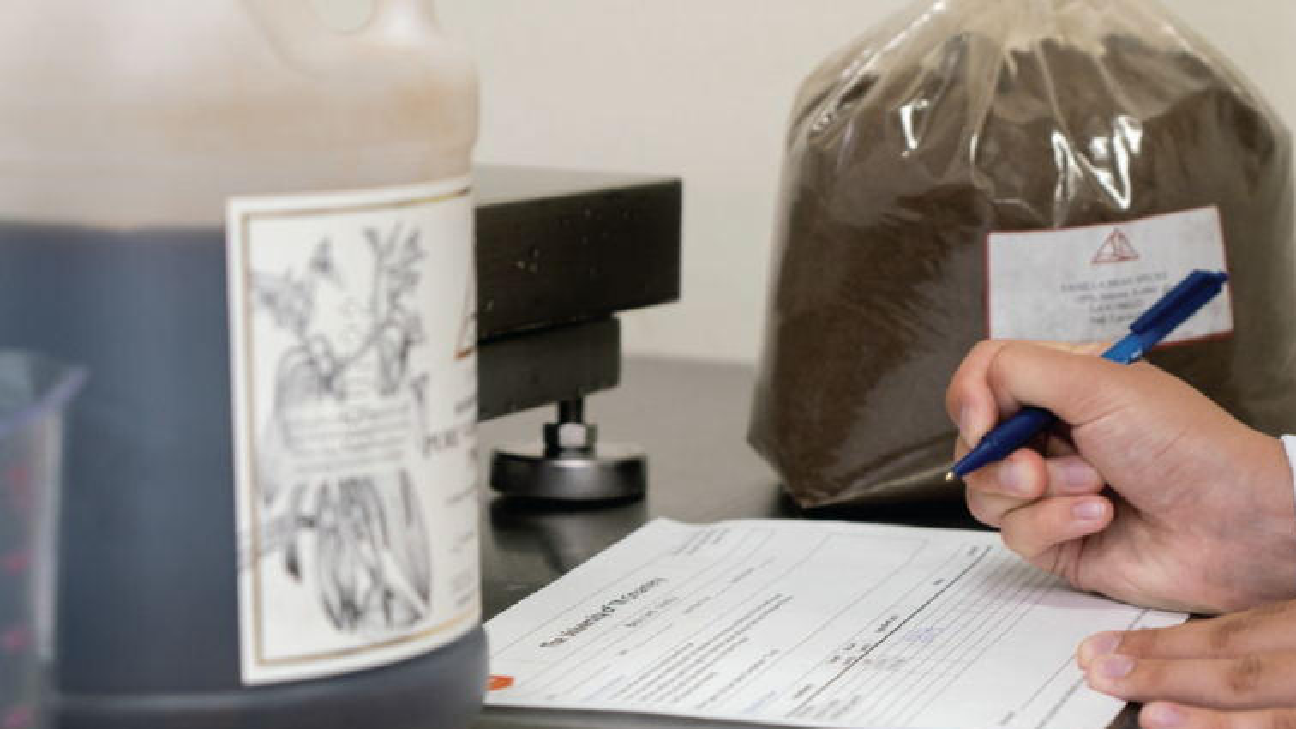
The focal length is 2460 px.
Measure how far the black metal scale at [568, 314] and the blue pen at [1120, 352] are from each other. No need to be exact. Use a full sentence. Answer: As the crow flies, the black metal scale at [568, 314] to the blue pen at [1120, 352] is 231 mm.
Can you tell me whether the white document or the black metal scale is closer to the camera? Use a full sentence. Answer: The white document and the black metal scale differ in depth, and the closer of them is the white document.
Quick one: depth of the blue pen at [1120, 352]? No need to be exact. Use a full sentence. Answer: The distance from the camera to the blue pen at [1120, 352] is 922 mm.
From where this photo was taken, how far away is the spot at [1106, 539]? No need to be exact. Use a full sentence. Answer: Relative to the camera, the spot at [1106, 539] sits at a depth of 895 mm.
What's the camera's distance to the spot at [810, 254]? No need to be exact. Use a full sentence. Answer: The range from the camera to the spot at [810, 254] is 990 mm.
